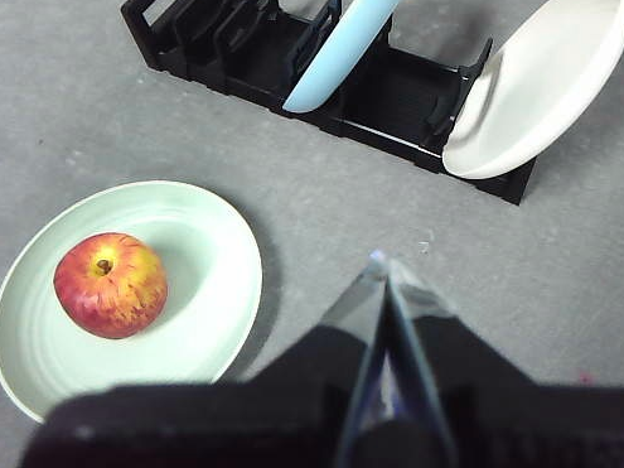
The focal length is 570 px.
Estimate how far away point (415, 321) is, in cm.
9.7
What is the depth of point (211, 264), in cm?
46.7
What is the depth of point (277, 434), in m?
0.053
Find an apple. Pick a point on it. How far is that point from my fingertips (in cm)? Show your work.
Where the fingertips would meet: at (387, 273), depth ≈ 13.4 cm
Apple: at (110, 285), depth ≈ 39.4 cm
Forward = object depth − fingertip depth = 39.4 − 13.4 = 26.0 cm
Right of the fingertips ≈ -19.2 cm
Down from the fingertips ≈ 5.8 cm
Distance = √(forward² + right² + down²) = √(26.0² + (-19.2)² + 5.8²) = 32.8 cm
